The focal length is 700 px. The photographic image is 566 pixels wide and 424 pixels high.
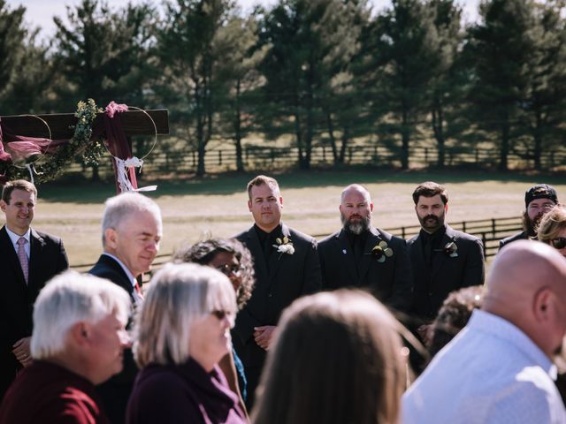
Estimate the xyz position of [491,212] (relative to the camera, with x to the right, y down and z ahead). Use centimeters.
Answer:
(906, 2, 3031)

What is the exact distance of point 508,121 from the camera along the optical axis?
47500 mm

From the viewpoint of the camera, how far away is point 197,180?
44781mm

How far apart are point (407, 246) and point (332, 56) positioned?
133ft

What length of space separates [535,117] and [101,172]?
29307mm

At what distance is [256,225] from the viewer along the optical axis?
275 inches

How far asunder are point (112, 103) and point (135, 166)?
30.2 inches

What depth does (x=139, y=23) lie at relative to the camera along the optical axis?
4506 centimetres

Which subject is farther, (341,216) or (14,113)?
(14,113)

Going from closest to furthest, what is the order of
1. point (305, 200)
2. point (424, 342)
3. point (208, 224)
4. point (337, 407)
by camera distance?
point (337, 407)
point (424, 342)
point (208, 224)
point (305, 200)

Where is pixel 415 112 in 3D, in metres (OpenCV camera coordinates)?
(9.42, -7.09, 49.62)

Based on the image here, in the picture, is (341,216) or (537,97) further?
(537,97)

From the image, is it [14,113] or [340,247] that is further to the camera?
[14,113]

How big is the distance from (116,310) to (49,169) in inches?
185

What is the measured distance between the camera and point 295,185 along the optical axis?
134 feet

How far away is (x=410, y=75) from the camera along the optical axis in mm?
48312

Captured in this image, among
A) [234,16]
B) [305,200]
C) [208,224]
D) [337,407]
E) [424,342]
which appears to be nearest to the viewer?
[337,407]

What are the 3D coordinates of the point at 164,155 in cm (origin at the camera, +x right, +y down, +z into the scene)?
(-821, -388, 4809)

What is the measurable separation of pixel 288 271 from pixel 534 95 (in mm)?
44867

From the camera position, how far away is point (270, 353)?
201cm

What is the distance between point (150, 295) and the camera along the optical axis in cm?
276

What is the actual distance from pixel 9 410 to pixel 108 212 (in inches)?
68.6

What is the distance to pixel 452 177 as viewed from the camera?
44.6m
